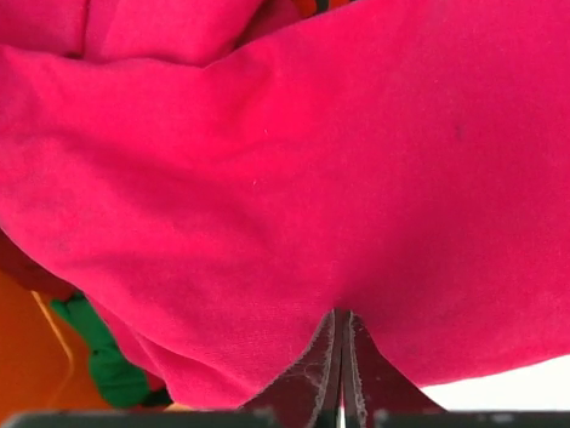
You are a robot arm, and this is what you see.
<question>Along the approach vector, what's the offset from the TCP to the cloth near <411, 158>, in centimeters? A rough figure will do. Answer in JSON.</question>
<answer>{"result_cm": 5}</answer>
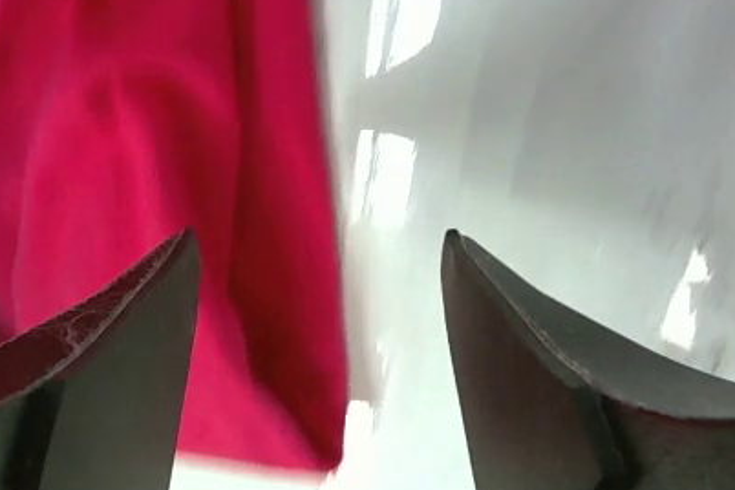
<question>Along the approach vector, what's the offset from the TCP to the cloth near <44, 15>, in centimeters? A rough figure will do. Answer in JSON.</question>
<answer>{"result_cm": 6}</answer>
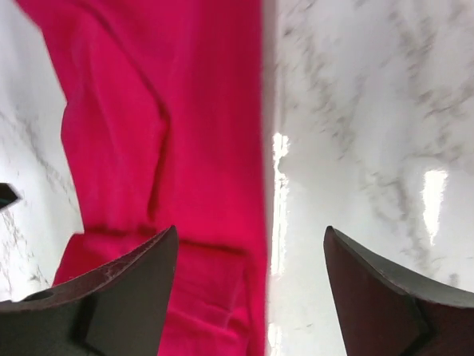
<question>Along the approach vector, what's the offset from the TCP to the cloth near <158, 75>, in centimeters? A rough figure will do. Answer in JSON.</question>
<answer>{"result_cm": 11}</answer>
